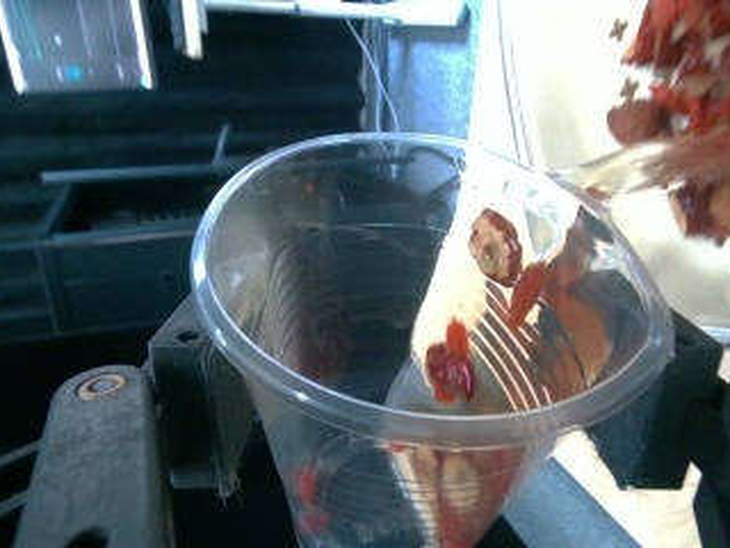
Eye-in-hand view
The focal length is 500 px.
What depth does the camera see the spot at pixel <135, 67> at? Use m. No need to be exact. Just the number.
1.4
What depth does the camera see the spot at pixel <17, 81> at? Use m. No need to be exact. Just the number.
1.4
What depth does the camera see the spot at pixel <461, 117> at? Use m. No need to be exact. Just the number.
1.5
